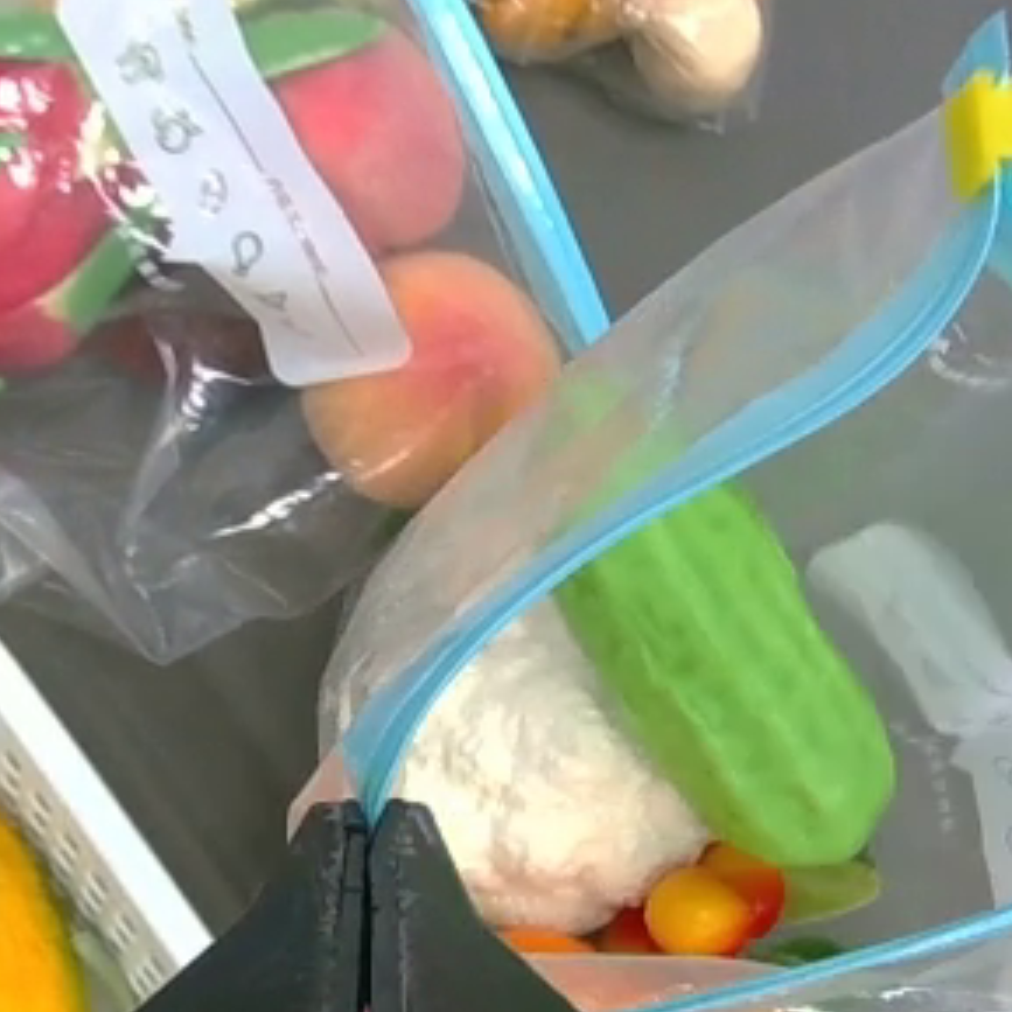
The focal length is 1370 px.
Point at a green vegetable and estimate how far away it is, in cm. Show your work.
Location: (730, 684)
Opposite edges: (647, 751), (828, 645)
Size in the image = √((828 - 647)² + (751 - 645)²) = 210 px
True size ≈ 4.5 cm
Depth = focal length · true size / size in the image = 1370 · 4.5 / 210 = 29.4 cm
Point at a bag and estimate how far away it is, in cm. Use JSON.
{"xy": [106, 274], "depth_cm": 35.2}
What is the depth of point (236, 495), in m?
0.384
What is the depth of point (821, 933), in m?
0.334
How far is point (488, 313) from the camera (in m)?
0.372
